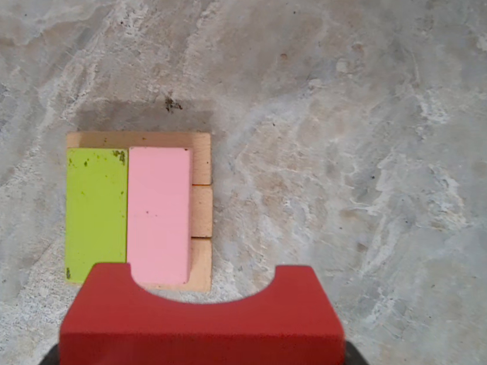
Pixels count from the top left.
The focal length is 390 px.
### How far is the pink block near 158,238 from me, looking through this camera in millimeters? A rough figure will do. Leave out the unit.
185

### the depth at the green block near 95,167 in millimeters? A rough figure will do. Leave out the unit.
188

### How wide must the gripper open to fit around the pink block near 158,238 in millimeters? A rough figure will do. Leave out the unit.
29

